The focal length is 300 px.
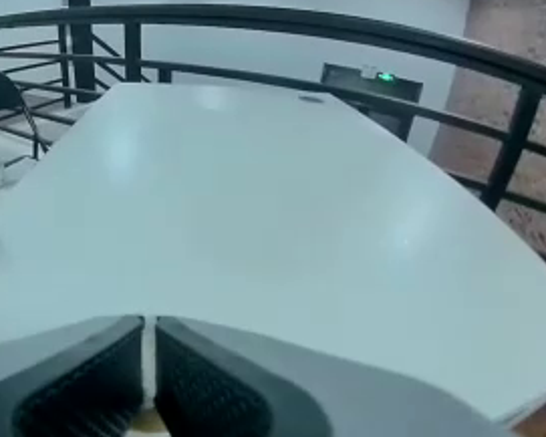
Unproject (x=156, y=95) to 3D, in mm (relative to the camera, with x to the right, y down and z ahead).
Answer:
(-247, -274, 607)

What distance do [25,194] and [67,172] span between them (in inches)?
2.47

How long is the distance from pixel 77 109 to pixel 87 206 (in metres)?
2.493

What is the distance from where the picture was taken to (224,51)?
5.147 m

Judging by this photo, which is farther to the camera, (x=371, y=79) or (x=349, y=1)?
(x=371, y=79)

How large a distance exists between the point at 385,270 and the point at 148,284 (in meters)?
0.199

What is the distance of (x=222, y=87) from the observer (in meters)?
0.739

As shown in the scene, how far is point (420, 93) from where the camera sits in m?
5.372

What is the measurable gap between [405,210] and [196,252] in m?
0.255

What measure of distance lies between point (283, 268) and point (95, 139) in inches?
12.64

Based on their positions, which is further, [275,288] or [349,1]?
[349,1]

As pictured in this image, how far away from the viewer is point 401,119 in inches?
217.24

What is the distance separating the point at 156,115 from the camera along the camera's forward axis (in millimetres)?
498

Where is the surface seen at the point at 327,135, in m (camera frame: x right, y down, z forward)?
(0.098, -0.140, 0.544)

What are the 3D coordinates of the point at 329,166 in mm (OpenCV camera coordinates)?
(79, -71, 441)

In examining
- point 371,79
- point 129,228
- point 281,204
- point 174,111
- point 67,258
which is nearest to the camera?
point 67,258

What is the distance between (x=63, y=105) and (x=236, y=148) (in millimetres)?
2561

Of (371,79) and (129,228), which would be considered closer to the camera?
(129,228)

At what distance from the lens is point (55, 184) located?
27.2cm

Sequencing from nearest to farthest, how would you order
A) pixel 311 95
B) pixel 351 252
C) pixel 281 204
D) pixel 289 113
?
pixel 351 252
pixel 281 204
pixel 289 113
pixel 311 95

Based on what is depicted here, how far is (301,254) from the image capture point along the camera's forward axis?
0.277 meters

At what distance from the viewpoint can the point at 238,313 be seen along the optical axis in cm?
21.2

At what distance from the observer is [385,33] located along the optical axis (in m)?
0.831
